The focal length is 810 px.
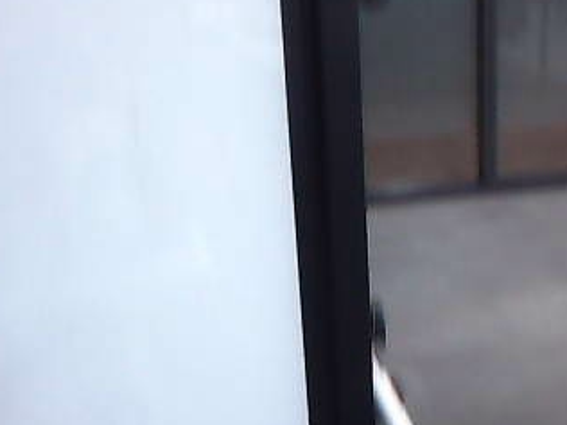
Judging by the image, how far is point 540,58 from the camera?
127.53 inches

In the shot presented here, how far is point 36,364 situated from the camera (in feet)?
1.492

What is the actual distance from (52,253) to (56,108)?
0.077 metres

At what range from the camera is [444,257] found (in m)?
2.830

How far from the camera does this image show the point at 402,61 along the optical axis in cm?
322.2

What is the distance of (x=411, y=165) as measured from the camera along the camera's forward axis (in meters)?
3.344

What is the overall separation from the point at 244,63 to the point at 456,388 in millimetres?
1773

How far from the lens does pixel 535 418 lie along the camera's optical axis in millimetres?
1894

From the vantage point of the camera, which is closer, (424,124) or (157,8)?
(157,8)

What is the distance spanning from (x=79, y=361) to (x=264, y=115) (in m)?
0.171

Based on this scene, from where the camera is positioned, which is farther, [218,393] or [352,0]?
[218,393]

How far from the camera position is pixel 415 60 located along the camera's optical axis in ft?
10.572

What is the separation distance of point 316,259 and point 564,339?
195.8 centimetres

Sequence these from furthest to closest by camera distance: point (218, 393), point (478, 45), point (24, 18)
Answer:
point (478, 45)
point (218, 393)
point (24, 18)

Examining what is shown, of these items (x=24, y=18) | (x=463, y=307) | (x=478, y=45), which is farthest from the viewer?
(x=478, y=45)

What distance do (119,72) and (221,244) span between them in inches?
4.15

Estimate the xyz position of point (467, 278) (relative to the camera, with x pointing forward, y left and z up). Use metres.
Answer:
(2.643, -0.604, -0.218)

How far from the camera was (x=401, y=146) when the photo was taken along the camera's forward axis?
331.7 centimetres

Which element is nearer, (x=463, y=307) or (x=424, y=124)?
(x=463, y=307)

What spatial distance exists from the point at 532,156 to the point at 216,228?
311.8cm

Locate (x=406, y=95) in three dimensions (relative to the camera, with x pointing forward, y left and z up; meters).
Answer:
(3.261, -0.494, 0.469)

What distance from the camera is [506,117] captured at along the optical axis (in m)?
3.306

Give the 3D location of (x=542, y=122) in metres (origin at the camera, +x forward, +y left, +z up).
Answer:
(3.320, -1.069, 0.370)
